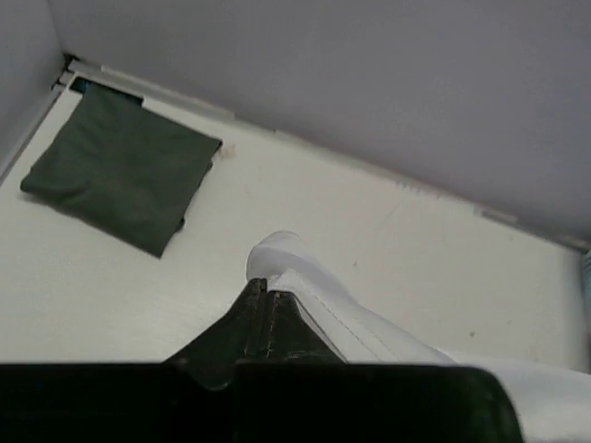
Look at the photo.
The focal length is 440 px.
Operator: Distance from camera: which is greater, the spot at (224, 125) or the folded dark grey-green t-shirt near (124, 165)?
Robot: The spot at (224, 125).
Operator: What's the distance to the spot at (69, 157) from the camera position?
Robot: 595 mm.
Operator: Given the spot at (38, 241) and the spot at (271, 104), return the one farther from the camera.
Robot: The spot at (271, 104).
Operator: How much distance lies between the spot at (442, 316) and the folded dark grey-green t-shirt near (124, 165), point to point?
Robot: 514 mm.
